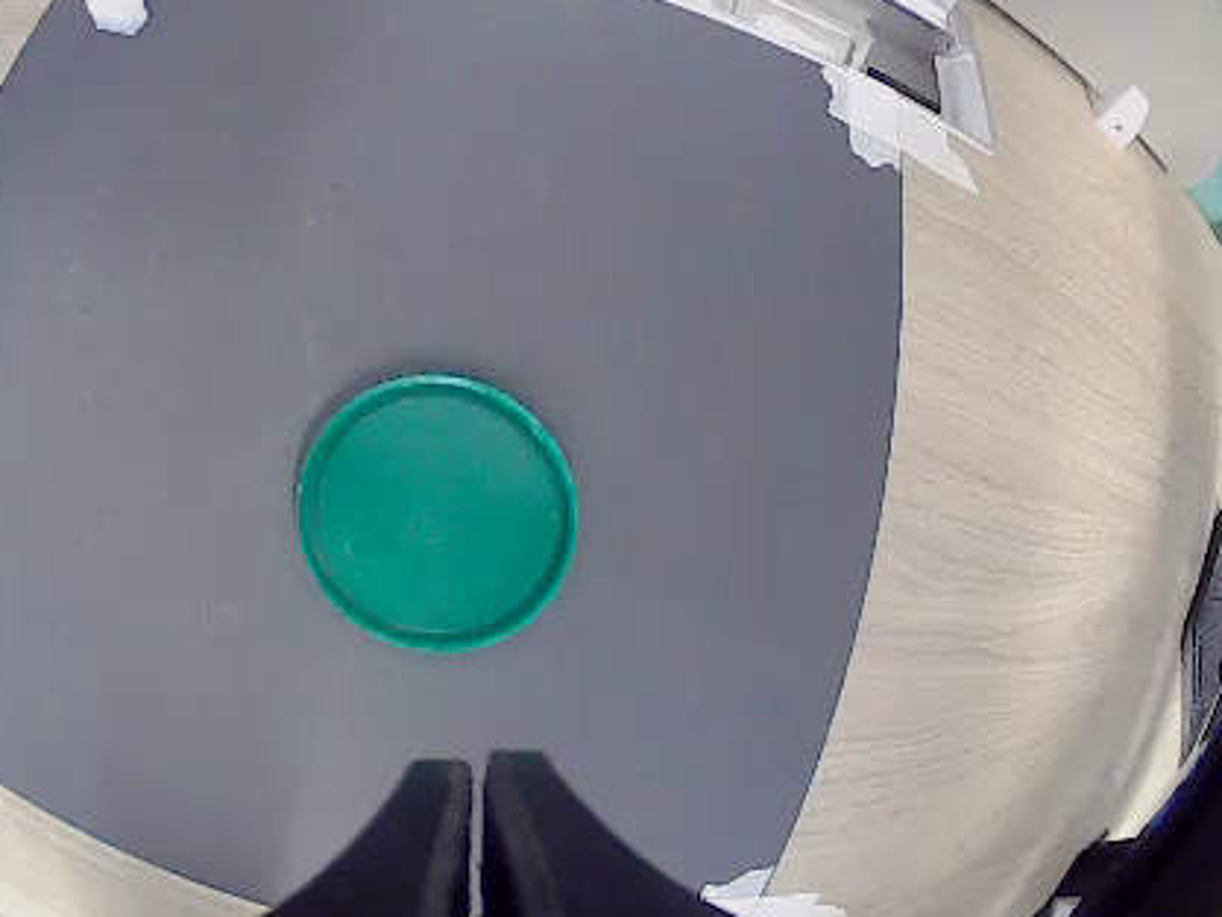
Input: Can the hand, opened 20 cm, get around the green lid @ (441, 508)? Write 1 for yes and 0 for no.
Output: 1
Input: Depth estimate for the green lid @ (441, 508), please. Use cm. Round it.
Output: approximately 26 cm
